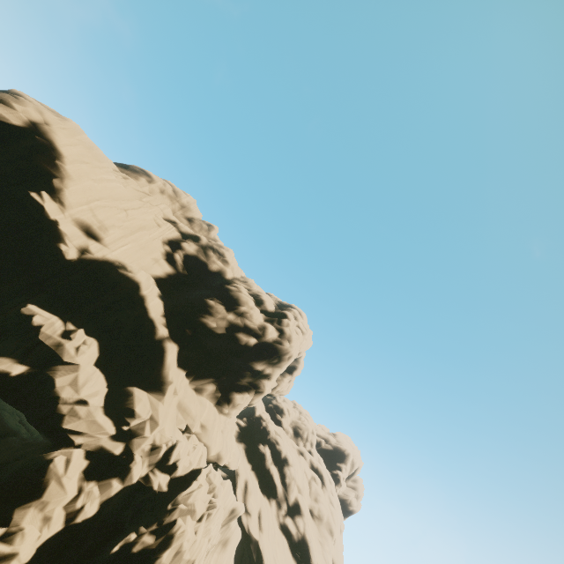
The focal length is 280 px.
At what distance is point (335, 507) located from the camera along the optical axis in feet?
142

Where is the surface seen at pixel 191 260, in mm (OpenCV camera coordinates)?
(-10530, -2517, 32875)

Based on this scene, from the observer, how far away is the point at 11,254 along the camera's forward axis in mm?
18812

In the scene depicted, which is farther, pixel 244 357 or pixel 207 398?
pixel 244 357

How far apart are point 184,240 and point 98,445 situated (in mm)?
23134

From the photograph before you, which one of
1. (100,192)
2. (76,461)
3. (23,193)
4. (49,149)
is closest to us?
(76,461)

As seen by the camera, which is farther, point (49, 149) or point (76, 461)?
point (49, 149)

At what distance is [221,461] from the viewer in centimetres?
2206

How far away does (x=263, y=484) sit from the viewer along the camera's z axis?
126 feet

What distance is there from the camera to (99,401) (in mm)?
16969

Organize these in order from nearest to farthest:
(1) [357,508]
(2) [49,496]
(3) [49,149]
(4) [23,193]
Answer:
1. (2) [49,496]
2. (4) [23,193]
3. (3) [49,149]
4. (1) [357,508]

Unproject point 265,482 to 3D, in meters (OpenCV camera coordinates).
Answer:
(-2.24, 27.50, 38.69)

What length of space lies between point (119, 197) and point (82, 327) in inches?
522

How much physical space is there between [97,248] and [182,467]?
17390 mm

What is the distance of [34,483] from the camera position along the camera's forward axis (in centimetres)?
1323

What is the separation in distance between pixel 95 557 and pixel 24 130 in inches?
1069

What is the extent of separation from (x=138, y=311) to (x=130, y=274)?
299 centimetres

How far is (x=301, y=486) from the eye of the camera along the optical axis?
4088 centimetres

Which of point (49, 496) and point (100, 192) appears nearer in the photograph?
point (49, 496)

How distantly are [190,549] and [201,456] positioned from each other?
4.79m

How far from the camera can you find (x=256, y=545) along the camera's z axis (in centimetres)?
3008

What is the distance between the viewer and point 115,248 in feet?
78.4

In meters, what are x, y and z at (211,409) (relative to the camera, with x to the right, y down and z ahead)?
(-5.91, 10.75, 23.80)
